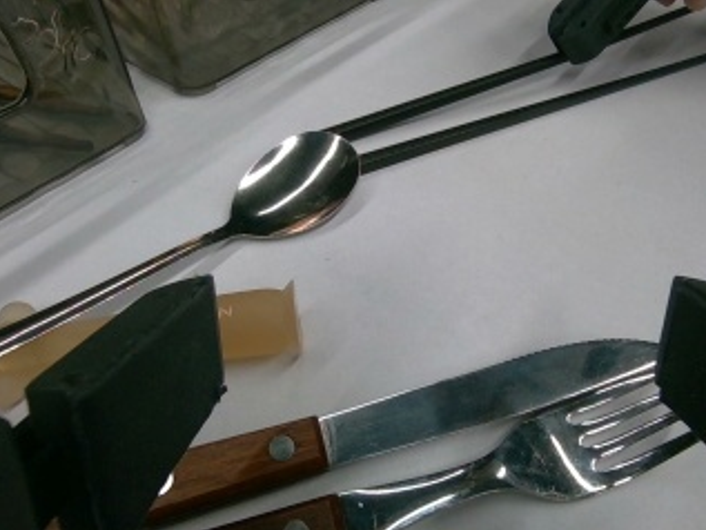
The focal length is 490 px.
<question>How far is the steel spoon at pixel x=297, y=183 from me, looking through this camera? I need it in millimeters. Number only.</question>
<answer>172</answer>
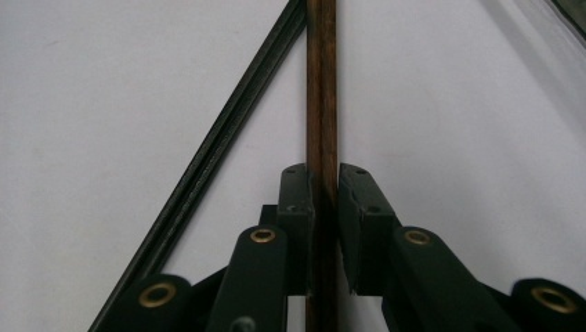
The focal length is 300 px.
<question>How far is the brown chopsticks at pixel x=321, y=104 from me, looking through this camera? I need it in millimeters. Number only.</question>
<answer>116</answer>
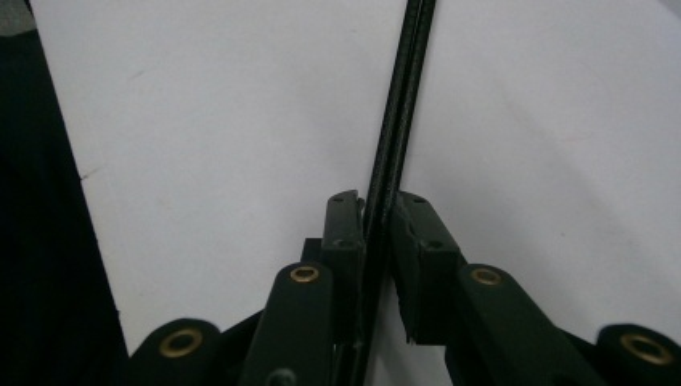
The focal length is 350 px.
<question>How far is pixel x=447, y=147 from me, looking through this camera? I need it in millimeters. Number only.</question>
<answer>123</answer>
